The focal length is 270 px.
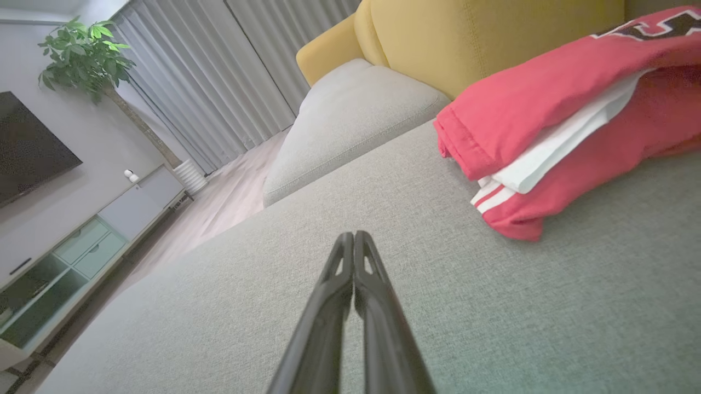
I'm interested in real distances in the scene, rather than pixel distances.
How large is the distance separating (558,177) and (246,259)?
333 mm

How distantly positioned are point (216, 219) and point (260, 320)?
2.041 m

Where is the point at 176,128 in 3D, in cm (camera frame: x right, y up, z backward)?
(-248.2, 128.8, -378.5)

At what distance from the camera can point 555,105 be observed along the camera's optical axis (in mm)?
169

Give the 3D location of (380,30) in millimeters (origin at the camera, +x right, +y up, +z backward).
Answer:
(144, 903, -1278)

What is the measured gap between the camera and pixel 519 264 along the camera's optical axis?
0.567 ft

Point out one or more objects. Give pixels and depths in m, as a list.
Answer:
- cabinet (81, 246): 1.867 m
- garment (559, 114): 0.171 m
- plant (88, 54): 2.456 m

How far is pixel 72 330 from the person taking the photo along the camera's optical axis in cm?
168.4

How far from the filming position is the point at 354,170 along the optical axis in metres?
0.413

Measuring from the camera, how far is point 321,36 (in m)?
2.586

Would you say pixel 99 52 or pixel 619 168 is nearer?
pixel 619 168

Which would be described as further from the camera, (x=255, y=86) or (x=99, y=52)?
(x=255, y=86)

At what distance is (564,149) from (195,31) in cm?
424.9

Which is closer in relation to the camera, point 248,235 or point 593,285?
point 593,285

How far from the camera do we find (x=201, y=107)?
365.6cm

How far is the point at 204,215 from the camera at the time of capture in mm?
2337

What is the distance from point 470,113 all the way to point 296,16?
12.555 ft

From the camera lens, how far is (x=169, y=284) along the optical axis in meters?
0.428
